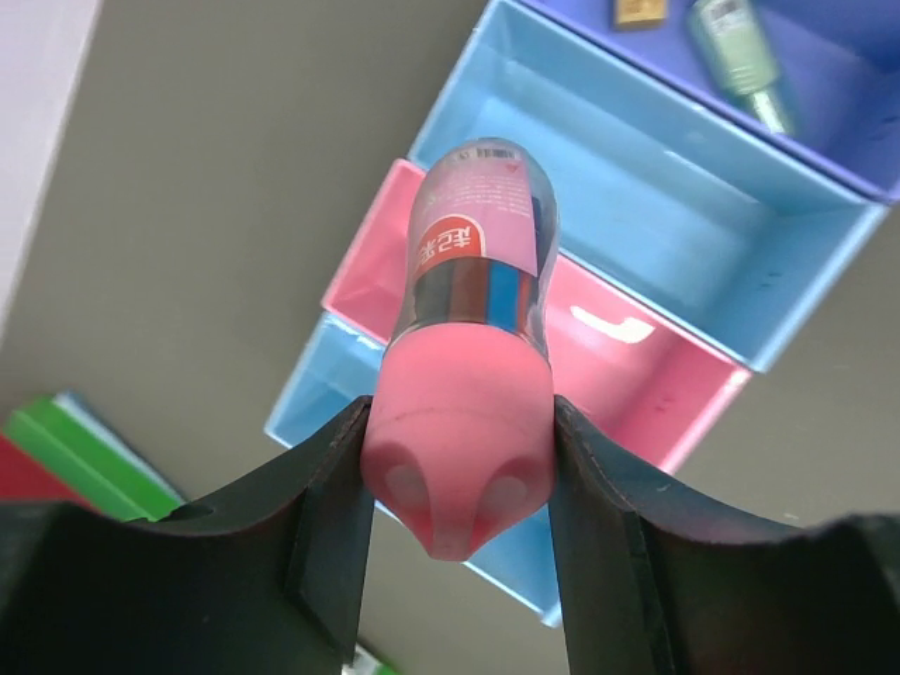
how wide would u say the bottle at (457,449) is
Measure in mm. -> 36
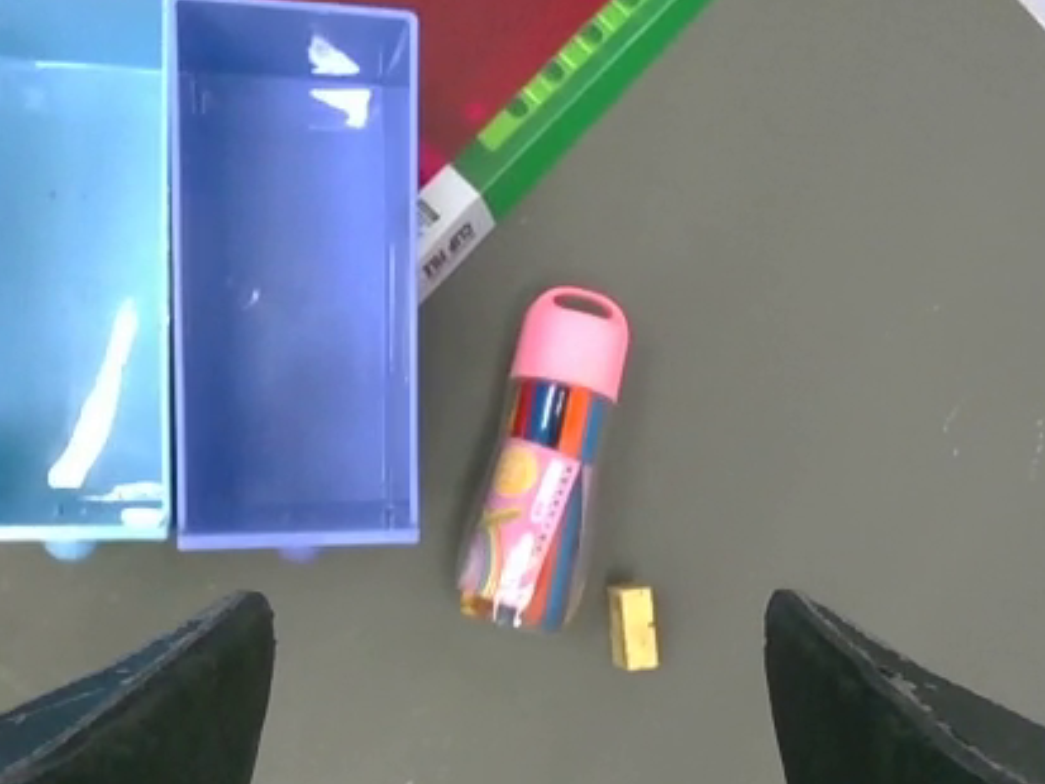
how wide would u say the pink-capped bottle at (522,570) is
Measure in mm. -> 38
